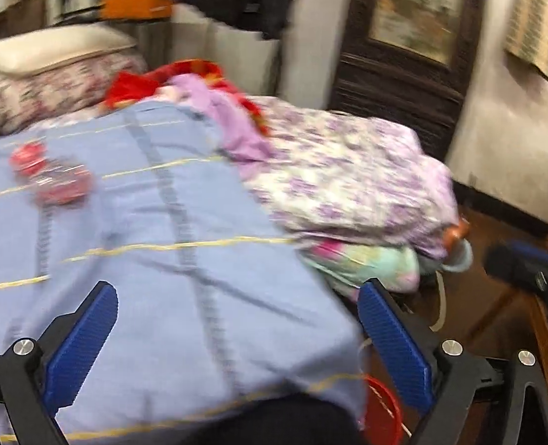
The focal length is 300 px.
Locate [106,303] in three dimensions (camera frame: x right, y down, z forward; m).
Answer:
(-0.061, 0.031, 0.098)

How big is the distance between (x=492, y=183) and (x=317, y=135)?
3.894 ft

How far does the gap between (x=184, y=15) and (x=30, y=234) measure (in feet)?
5.294

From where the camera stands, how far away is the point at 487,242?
128.0 cm

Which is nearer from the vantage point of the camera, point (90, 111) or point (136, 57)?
point (90, 111)

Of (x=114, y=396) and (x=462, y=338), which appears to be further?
(x=462, y=338)

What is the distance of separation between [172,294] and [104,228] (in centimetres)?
8.8

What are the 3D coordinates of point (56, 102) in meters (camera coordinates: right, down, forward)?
(-0.760, -0.413, 0.806)

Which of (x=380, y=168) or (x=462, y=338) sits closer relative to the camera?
(x=380, y=168)

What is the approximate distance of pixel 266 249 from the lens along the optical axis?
28.0 centimetres

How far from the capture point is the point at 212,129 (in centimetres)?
57.3

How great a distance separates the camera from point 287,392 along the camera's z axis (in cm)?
19.9

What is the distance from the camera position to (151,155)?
0.375m

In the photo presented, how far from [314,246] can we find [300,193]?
0.112 meters

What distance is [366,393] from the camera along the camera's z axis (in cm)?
26.7

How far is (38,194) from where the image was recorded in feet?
0.796

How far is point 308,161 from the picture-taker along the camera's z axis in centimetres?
83.4

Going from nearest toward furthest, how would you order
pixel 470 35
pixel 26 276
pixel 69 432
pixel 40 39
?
pixel 69 432, pixel 26 276, pixel 40 39, pixel 470 35

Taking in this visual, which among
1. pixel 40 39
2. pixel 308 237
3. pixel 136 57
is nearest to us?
pixel 308 237

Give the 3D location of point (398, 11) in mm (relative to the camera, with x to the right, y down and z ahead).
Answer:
(529, -816, 925)

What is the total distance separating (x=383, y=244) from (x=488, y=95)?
1.223m

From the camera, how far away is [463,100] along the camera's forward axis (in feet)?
3.319

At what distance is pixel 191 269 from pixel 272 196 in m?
0.391
